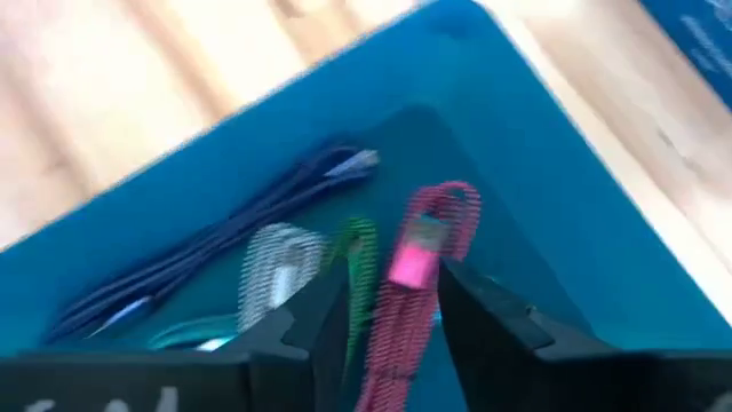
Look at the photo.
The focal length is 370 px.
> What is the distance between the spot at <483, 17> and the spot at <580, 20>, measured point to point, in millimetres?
118
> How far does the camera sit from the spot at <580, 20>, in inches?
8.7
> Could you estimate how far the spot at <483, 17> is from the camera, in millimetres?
146
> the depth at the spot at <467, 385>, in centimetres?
8.4
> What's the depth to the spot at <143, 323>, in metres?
0.184
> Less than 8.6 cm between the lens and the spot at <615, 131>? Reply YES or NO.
NO
